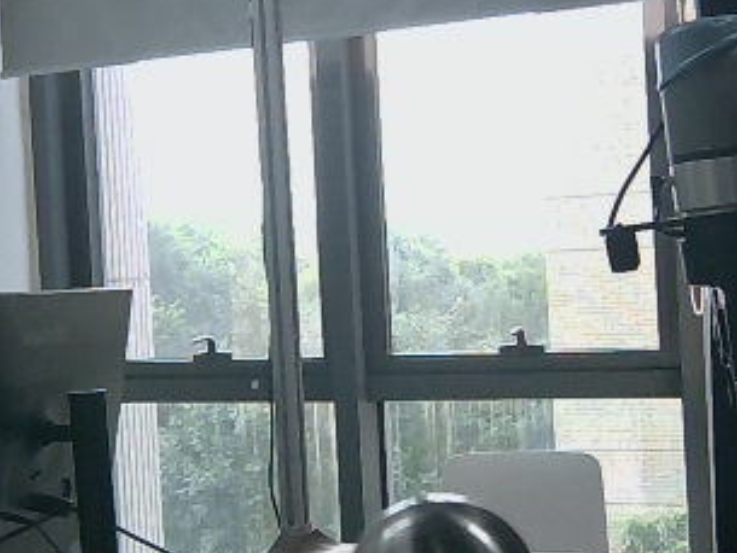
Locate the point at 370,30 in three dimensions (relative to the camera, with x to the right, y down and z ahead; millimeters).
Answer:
(5, -559, 2551)

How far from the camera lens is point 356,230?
288.6 cm

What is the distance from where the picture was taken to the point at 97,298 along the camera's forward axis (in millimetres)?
1408

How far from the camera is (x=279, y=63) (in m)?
1.465

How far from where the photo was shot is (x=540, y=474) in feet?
8.223

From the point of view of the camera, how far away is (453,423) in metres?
2.858

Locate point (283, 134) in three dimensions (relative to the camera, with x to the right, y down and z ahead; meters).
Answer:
(-0.111, -0.187, 1.472)

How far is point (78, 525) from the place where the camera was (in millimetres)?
1272

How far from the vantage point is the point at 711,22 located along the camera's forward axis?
0.869 m

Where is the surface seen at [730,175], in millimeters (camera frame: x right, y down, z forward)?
(279, -78, 866)

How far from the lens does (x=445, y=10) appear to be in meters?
2.493

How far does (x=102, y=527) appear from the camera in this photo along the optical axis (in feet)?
4.157
